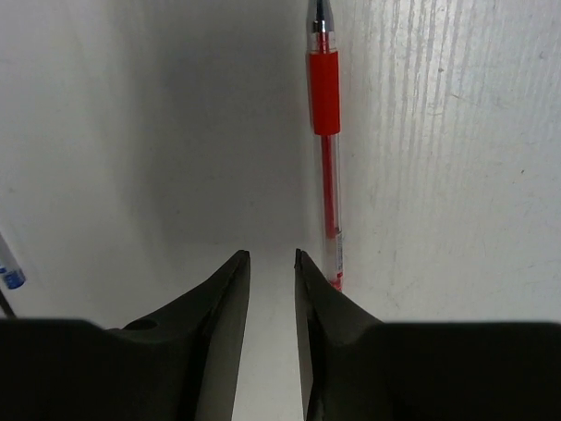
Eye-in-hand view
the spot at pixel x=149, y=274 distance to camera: 19 centimeters
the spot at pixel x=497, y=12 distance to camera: 12 centimeters
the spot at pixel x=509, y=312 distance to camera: 18 centimeters
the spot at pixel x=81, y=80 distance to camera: 15 centimeters
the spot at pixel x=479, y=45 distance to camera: 13 centimeters
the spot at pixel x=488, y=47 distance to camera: 13 centimeters
